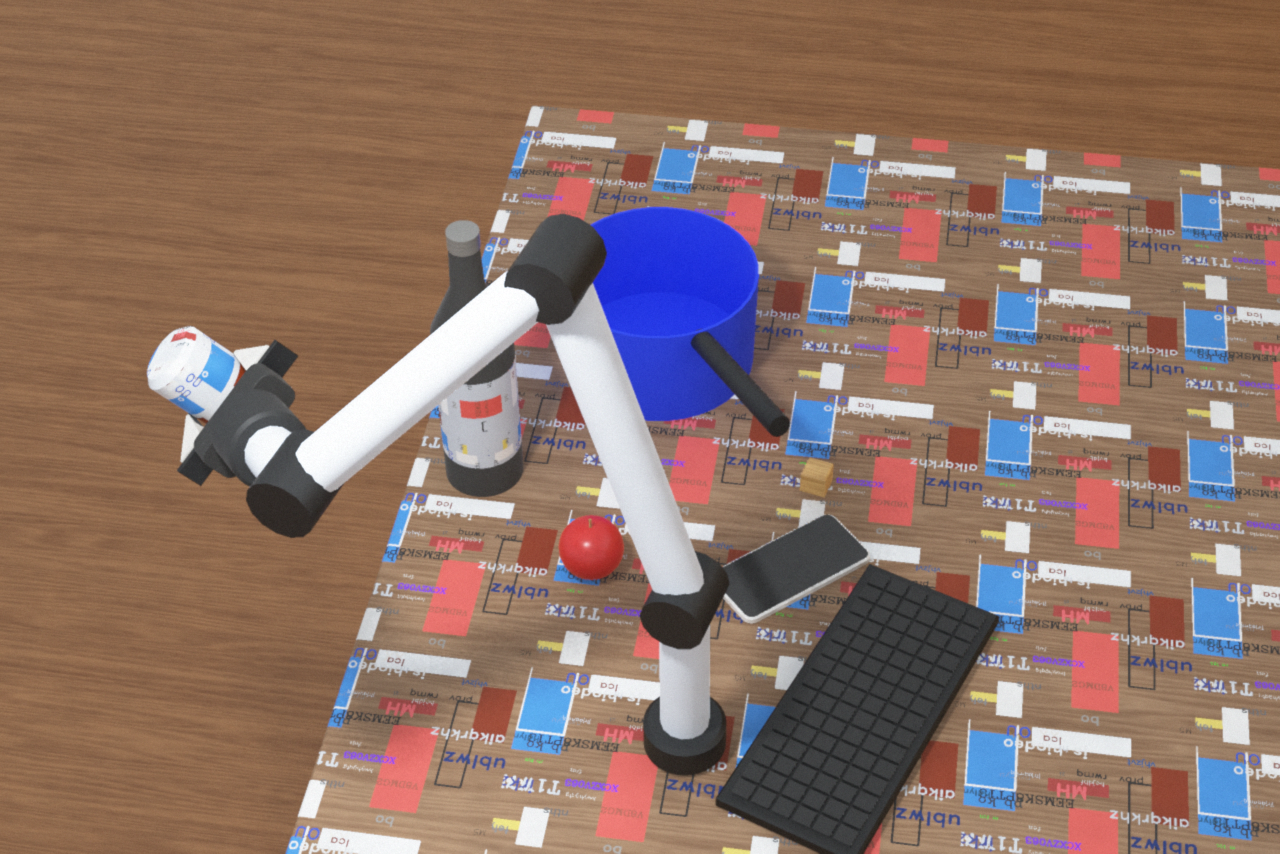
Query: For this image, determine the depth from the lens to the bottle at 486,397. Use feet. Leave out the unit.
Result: 6.5
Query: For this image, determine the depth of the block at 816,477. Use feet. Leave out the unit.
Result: 6.7
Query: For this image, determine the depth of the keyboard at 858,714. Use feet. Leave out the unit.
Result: 6.1
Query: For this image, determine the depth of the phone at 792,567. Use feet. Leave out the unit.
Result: 6.5
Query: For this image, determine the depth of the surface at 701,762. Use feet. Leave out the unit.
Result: 5.9
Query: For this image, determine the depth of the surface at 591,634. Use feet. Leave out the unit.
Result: 6.3
